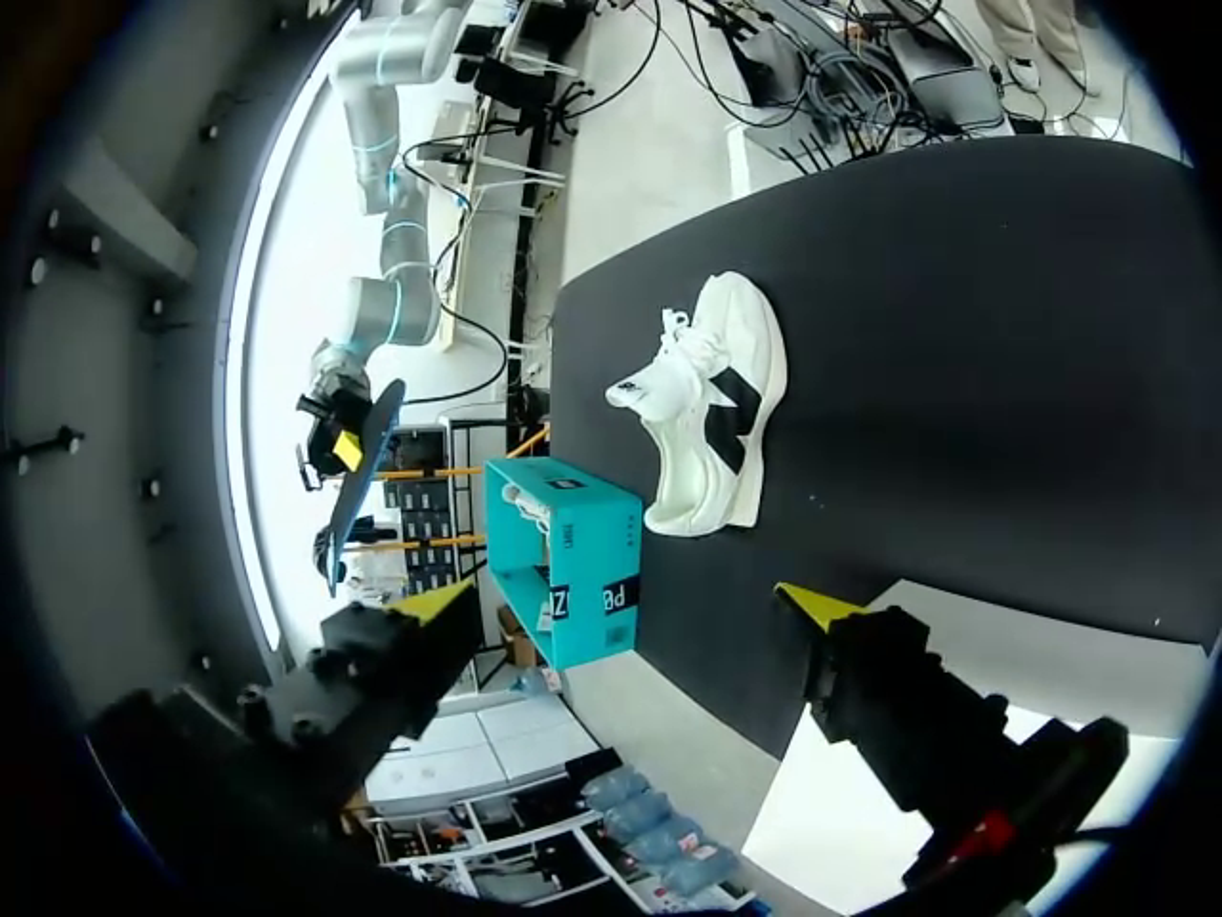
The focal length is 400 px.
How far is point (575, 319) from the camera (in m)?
0.810
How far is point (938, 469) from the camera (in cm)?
25.7
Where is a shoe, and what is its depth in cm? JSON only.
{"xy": [711, 390], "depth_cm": 38.9}
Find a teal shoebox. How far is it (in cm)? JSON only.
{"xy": [569, 581], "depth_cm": 57.0}
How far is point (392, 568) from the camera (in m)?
2.886
